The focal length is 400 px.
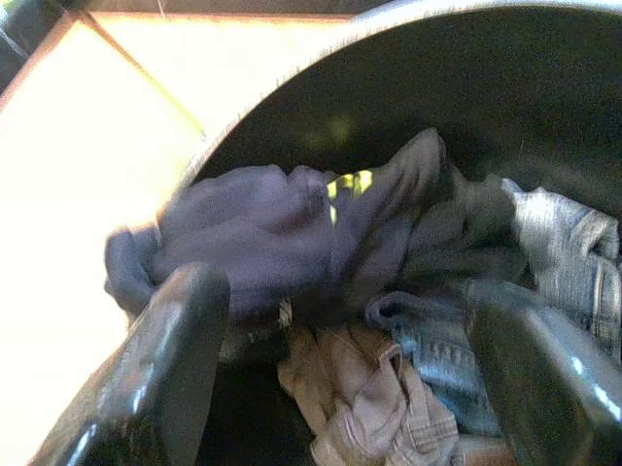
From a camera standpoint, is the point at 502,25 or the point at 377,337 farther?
the point at 377,337

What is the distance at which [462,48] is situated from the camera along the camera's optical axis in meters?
0.218

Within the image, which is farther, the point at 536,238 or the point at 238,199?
the point at 536,238

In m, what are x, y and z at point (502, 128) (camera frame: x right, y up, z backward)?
(0.129, 0.071, -0.270)

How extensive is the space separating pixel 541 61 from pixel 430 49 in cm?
5.9

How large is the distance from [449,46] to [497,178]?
0.417 feet

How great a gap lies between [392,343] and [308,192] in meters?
0.143

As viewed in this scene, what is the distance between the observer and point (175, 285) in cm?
8.3

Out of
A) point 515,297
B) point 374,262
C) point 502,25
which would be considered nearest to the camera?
point 515,297

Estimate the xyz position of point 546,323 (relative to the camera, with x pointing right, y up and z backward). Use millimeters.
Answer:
(43, -17, -73)

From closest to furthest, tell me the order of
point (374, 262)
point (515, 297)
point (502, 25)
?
point (515, 297) < point (502, 25) < point (374, 262)

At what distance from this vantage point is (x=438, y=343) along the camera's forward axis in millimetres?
287

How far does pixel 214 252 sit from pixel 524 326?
142mm

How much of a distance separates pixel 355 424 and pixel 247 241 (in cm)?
17.1

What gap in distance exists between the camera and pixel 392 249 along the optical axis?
0.264 m

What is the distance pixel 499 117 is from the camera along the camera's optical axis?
0.857ft

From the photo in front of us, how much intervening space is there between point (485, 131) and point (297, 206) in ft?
0.519

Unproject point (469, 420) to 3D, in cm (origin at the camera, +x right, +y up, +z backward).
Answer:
(10.4, -12.7, -26.4)

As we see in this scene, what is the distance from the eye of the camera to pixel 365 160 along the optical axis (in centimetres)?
30.3

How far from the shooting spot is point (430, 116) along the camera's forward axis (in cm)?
27.2

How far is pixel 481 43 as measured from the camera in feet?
0.696

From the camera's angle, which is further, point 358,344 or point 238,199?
point 358,344

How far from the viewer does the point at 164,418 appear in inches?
2.42
